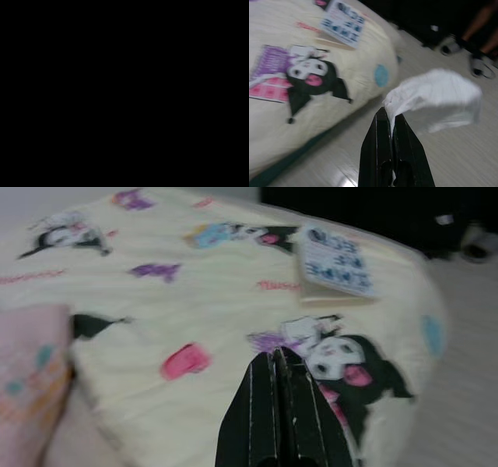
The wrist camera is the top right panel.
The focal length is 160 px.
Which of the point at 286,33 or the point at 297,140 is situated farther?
the point at 286,33

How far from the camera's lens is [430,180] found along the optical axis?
0.202ft

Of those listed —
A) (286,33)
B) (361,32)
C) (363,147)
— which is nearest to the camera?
(363,147)

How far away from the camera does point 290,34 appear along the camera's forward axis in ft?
1.749

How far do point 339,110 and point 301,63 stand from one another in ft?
0.598

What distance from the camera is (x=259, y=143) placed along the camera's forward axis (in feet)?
1.171

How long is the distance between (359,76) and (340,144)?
46.3 centimetres

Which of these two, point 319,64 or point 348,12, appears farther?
point 348,12

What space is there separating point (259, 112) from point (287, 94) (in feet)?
0.236

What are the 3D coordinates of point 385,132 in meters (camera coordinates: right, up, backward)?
(0.006, -0.020, -0.078)

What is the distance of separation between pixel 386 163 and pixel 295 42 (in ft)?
1.820

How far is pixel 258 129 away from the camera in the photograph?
0.358 meters

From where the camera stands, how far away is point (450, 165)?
2.892 ft

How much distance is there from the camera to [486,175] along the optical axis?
2.988ft

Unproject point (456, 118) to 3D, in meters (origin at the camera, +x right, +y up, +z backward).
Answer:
(0.064, -0.020, -0.121)

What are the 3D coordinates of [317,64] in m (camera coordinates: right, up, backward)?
(-0.173, 0.086, -0.485)

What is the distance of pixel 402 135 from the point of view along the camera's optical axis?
0.254ft

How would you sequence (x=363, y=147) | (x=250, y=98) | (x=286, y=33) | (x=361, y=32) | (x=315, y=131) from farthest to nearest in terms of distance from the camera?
(x=361, y=32), (x=286, y=33), (x=315, y=131), (x=250, y=98), (x=363, y=147)

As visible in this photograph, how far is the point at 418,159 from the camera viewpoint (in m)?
0.068

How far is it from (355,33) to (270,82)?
1.106 feet

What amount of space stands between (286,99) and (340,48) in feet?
0.821

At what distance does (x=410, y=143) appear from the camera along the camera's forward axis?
74 millimetres

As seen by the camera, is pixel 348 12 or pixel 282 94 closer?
pixel 282 94
